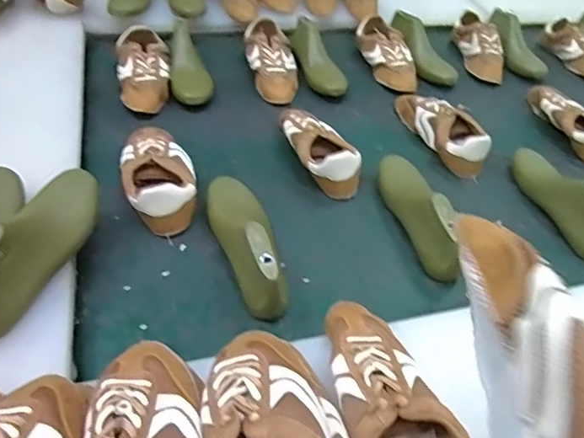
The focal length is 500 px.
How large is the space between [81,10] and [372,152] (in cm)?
70.9

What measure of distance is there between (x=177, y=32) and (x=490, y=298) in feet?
2.985

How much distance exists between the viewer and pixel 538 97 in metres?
1.050

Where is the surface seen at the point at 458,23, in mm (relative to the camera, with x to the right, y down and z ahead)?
(430, -504, 1266)

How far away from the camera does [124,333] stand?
0.614 metres

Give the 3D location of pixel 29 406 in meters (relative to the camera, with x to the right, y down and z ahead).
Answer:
(-0.215, 0.154, 0.417)

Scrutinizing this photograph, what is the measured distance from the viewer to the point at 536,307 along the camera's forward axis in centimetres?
26.4

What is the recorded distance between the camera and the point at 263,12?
1.159 metres

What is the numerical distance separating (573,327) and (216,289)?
0.493m

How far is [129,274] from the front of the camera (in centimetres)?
67.0

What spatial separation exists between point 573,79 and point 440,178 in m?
0.616

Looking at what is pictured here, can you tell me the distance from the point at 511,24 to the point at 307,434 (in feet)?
3.965

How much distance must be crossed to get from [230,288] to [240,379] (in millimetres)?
238

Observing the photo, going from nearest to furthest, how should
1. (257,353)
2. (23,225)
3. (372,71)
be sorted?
1. (257,353)
2. (23,225)
3. (372,71)

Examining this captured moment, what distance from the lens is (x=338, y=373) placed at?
0.503 meters

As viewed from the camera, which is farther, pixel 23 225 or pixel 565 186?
pixel 565 186

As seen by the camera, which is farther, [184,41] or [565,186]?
[184,41]

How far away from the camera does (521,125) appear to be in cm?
104.8

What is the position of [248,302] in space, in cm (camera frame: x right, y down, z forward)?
(-5.6, 10.7, 63.6)

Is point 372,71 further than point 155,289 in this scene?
Yes

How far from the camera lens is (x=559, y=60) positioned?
1.257 m

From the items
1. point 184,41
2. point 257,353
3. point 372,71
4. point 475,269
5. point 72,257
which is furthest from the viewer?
point 372,71

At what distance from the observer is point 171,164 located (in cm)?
77.0
